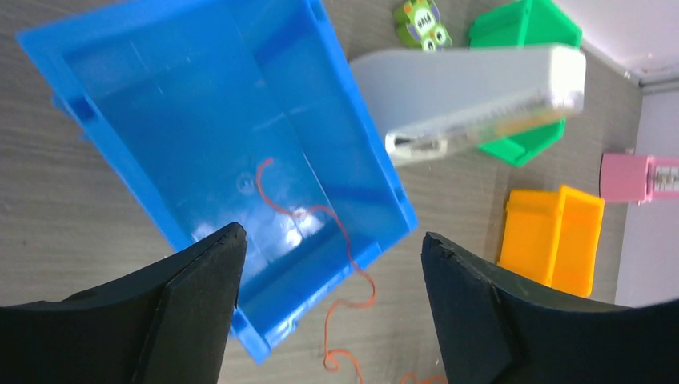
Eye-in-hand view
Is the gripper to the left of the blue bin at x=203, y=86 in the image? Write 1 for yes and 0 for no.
0

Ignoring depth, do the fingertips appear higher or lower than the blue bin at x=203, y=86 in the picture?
lower

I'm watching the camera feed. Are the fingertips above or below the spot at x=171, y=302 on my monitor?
above

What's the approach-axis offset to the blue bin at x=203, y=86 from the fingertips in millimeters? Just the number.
169

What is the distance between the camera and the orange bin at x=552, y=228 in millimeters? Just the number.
440

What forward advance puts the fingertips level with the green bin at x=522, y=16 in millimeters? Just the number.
305

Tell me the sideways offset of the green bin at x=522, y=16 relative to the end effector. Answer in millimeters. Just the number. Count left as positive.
-203

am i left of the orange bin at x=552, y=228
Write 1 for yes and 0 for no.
1

